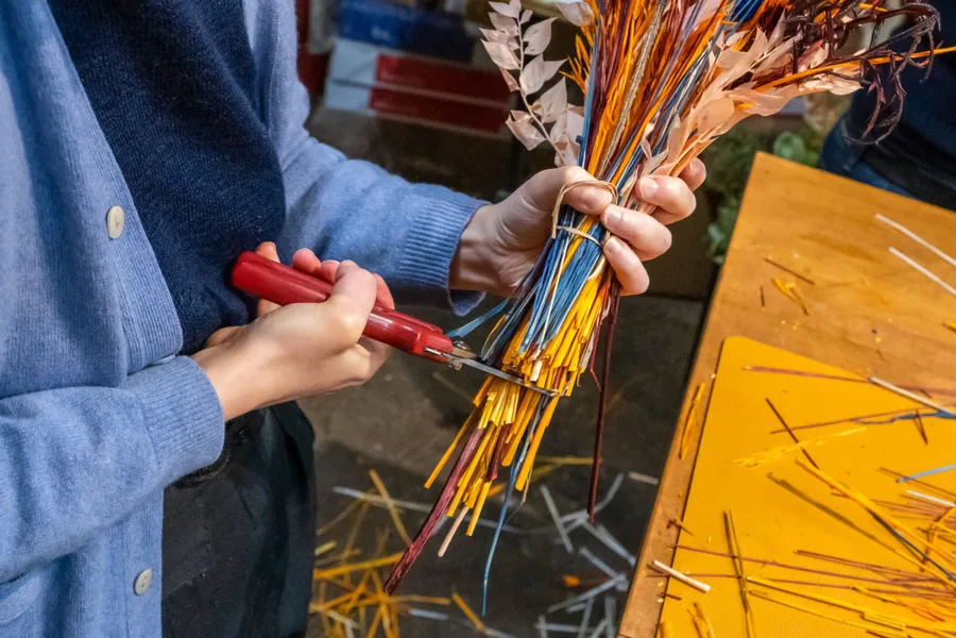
Work out how long the red-handled pruning shears near (377,323) is. Measure in centimetres. -> ~20.5cm
please estimate depth for the red-handled pruning shears near (377,323)
Measure in centimetres. -> ~60.5cm
Range to the pink dyed stem near (433,515)? Measure in centimetres. -> ~61.8cm
